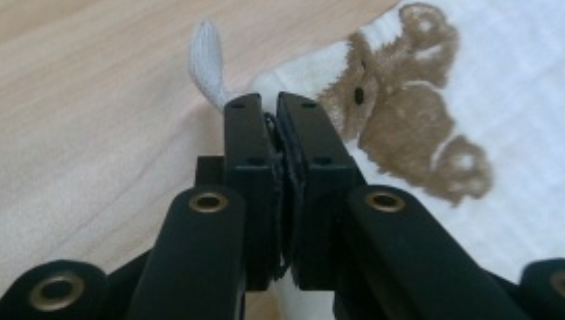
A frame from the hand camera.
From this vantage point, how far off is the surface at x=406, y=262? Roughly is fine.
About 6 cm
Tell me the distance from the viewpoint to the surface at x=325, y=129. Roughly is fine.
About 10 cm
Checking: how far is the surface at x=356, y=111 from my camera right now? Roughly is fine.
About 14 cm
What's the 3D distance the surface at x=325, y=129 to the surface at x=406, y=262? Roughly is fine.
About 4 cm
